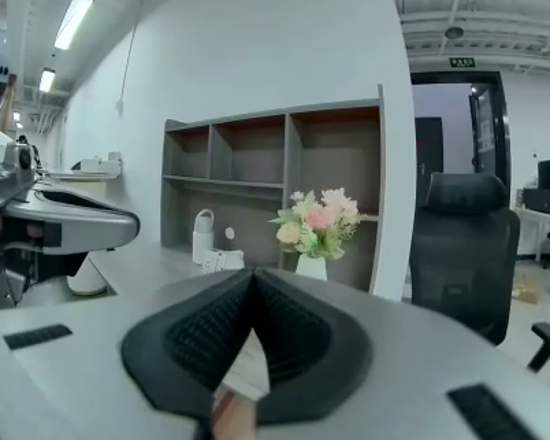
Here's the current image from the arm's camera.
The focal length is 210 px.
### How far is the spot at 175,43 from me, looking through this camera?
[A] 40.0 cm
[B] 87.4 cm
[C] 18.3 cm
B

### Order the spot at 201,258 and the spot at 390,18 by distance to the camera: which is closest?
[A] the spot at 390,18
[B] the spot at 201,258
A

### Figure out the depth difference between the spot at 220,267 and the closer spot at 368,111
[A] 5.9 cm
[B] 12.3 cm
B

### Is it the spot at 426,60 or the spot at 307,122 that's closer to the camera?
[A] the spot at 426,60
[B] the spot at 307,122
B

